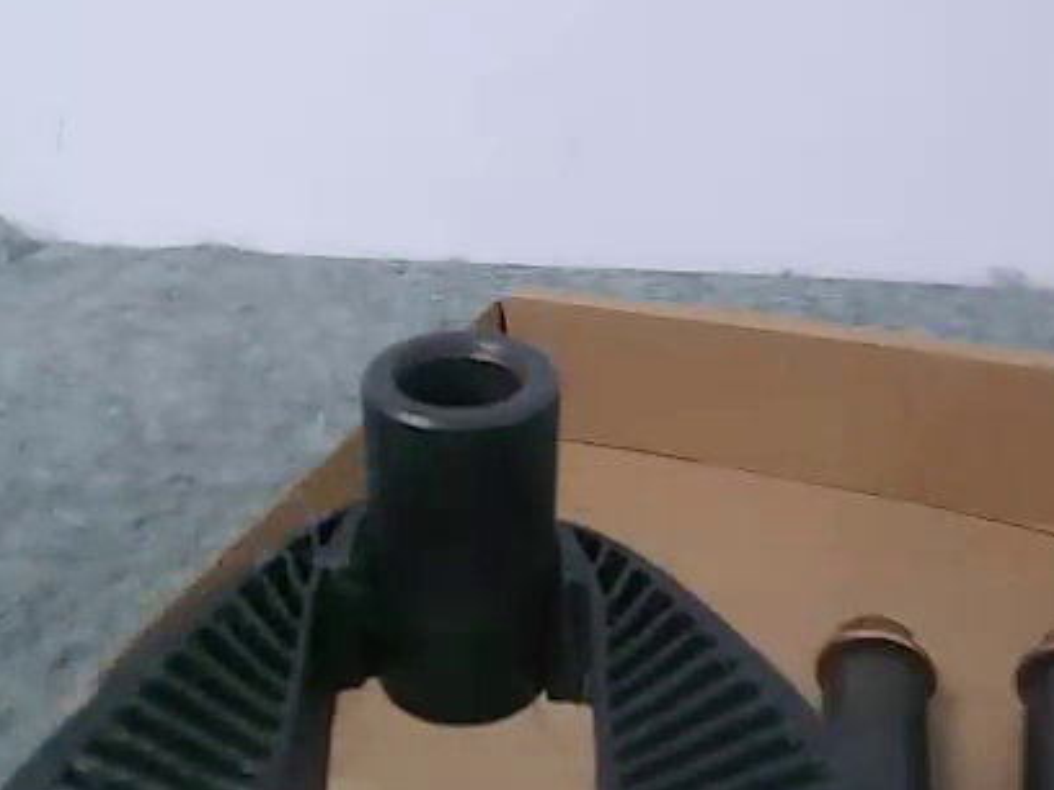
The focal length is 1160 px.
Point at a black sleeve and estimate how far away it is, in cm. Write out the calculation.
Position in the image: (455, 520)
Opposite edges: (457, 331), (457, 724)
Span in pixels = 724 - 331 = 393 px
True span: about 3.8 cm
Distance from the camera = focal length * true span / span in pixels = 1160 * 3.8 / 393 = 11.2 cm
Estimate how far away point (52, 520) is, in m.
0.29
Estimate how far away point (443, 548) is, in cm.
10.6
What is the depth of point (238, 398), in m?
0.35
